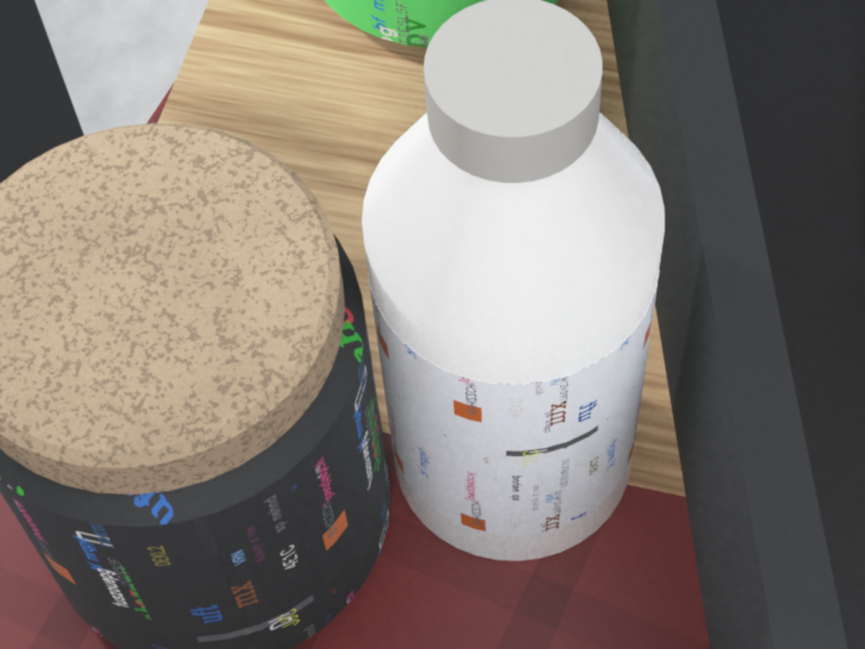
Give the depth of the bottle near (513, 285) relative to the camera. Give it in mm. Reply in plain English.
Maybe 298 mm.
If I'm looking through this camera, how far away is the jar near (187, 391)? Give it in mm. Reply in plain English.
Roughly 298 mm from the viewpoint.
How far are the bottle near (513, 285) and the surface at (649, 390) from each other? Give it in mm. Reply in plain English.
Just about 124 mm.
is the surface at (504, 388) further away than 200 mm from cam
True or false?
True.
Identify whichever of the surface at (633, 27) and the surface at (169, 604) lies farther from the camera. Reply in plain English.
The surface at (633, 27) is deeper.
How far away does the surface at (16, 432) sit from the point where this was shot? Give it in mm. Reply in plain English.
About 295 mm from the camera.
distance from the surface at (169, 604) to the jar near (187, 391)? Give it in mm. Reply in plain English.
About 63 mm.
